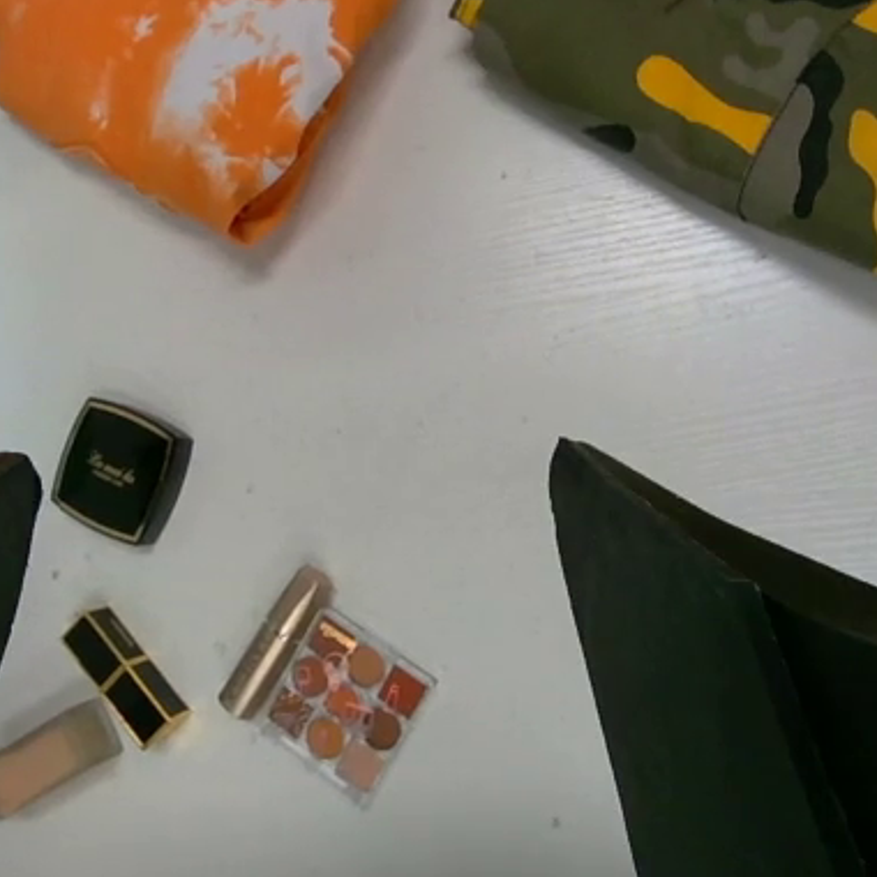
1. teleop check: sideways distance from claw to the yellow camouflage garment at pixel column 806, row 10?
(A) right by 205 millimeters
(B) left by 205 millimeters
(A)
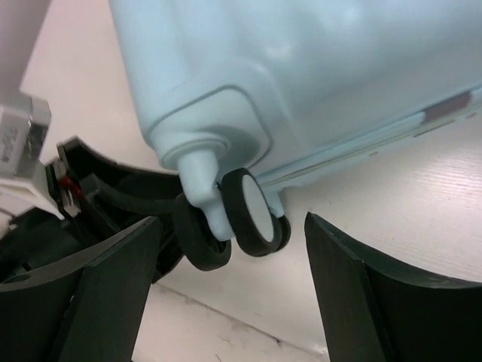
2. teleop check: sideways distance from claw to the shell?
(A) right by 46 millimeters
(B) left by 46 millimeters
(A)
